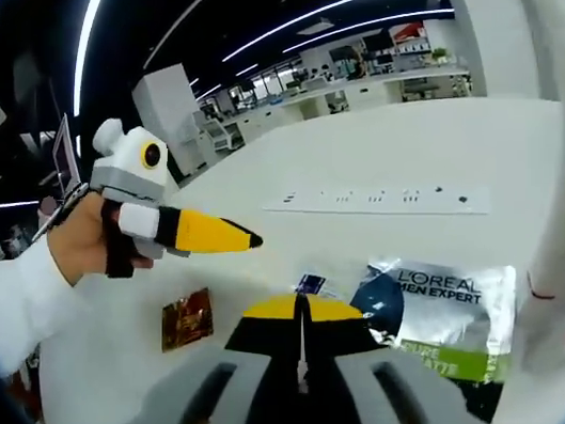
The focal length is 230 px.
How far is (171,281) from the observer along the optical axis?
0.841 ft

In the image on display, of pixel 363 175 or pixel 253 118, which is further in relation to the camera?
pixel 253 118

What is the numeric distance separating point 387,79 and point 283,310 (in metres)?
2.185

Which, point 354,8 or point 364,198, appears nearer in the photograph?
point 364,198

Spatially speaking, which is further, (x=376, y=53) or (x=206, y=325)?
(x=376, y=53)

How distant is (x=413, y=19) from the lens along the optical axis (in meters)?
2.695

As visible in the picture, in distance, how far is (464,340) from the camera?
0.083m

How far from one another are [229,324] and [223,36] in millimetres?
4892

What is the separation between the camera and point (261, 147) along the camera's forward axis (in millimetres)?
677

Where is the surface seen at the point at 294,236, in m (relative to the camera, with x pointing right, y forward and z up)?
(0.013, 0.244, -0.027)

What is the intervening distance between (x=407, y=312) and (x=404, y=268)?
0.129 ft

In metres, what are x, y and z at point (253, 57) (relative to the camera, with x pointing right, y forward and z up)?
(-0.735, 4.189, 3.474)

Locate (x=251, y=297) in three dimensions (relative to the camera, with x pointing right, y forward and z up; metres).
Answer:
(-0.029, 0.191, -0.077)

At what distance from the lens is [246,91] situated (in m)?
4.578

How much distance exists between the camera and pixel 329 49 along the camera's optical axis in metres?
3.852

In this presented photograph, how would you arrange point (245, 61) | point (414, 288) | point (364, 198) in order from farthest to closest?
point (245, 61)
point (364, 198)
point (414, 288)

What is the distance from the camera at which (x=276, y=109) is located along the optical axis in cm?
240.0

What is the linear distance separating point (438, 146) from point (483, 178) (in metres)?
0.120

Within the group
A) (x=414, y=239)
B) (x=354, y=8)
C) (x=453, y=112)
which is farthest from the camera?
(x=354, y=8)

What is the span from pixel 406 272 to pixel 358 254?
49mm

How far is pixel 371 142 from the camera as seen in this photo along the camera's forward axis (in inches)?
15.26

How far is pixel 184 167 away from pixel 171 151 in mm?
407

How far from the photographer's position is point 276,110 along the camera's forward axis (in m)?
2.403
